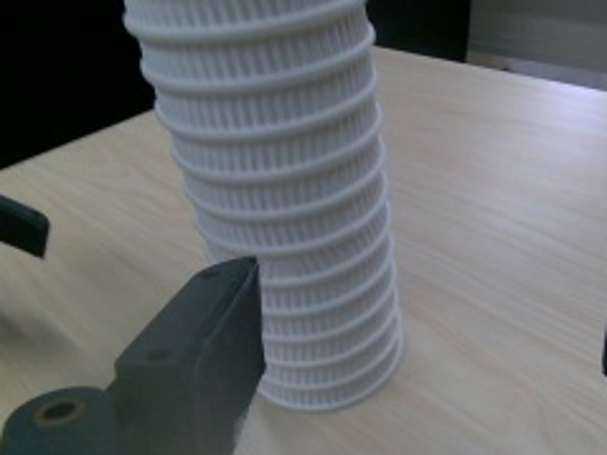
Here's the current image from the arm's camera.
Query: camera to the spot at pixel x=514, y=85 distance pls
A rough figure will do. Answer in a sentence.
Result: The camera sees the spot at pixel x=514, y=85 at a depth of 51 cm.
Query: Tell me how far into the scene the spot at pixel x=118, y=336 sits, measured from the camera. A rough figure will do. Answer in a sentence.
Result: The scene depth at the spot at pixel x=118, y=336 is 31 cm.
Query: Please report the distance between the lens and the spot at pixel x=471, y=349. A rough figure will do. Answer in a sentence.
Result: The z-distance from the camera to the spot at pixel x=471, y=349 is 26 cm.
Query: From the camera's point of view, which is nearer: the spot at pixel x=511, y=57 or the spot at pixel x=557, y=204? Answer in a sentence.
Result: Between the spot at pixel x=511, y=57 and the spot at pixel x=557, y=204, the one more in the foreground is the spot at pixel x=557, y=204.
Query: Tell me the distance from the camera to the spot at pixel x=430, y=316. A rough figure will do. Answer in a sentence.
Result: The spot at pixel x=430, y=316 lies at roughly 28 cm from the camera.
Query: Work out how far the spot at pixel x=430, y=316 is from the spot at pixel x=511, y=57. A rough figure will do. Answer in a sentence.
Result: The distance from the spot at pixel x=430, y=316 to the spot at pixel x=511, y=57 is 179 cm.
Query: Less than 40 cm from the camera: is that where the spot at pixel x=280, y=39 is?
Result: yes
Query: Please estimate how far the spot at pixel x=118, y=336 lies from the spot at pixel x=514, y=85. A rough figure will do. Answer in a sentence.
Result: A string stretched from the spot at pixel x=118, y=336 to the spot at pixel x=514, y=85 would measure 41 cm.
